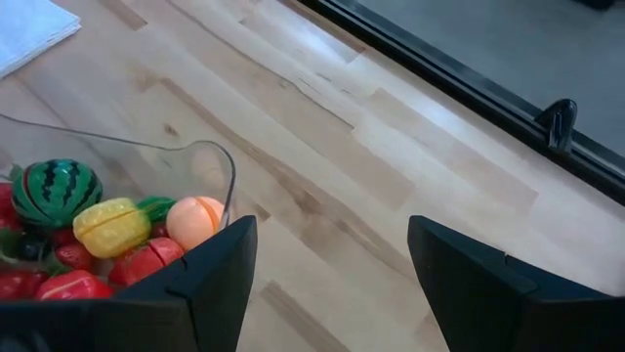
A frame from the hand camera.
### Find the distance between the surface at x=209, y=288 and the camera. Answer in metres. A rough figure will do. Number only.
0.06

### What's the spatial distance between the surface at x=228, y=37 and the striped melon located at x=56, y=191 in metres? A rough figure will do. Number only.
0.28

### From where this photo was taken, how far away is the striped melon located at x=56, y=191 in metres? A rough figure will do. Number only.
0.26

